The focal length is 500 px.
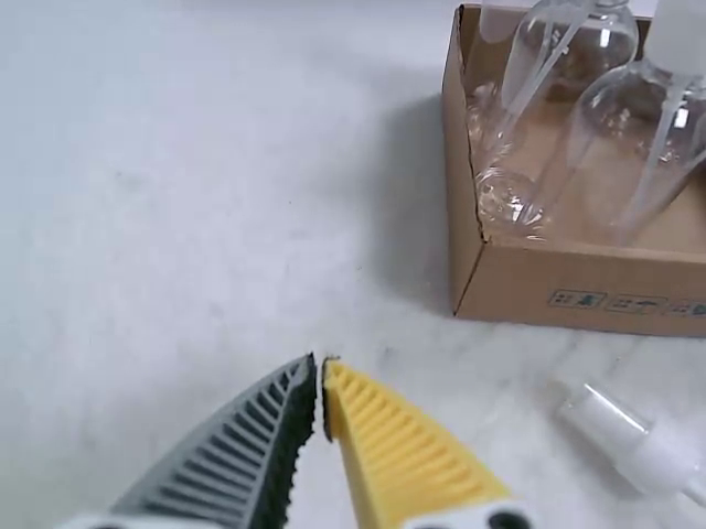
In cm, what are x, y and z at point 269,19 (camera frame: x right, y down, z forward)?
(-6.9, -20.0, 40.4)

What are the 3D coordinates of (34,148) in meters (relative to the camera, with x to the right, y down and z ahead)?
(-0.208, -0.077, 0.324)

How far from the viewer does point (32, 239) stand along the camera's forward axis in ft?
0.931

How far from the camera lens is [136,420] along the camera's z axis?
0.229 m

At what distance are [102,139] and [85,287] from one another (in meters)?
0.117

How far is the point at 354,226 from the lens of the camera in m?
0.295

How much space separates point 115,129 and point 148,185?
0.060 metres

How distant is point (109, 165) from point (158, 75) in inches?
3.63

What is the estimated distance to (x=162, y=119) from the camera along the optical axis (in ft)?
1.125

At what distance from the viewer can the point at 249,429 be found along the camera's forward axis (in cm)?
10.5

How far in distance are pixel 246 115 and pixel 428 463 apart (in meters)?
0.301

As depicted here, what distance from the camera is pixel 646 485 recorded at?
21.2 cm

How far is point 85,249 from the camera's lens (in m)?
0.282

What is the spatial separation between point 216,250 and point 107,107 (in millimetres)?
153

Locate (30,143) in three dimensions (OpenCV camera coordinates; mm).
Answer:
(-212, -80, 326)

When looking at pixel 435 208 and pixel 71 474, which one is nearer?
pixel 71 474

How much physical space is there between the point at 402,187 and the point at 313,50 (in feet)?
0.494

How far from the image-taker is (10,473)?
21.4 cm

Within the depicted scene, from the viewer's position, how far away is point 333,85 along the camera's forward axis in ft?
1.192

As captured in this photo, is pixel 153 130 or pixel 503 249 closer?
pixel 503 249
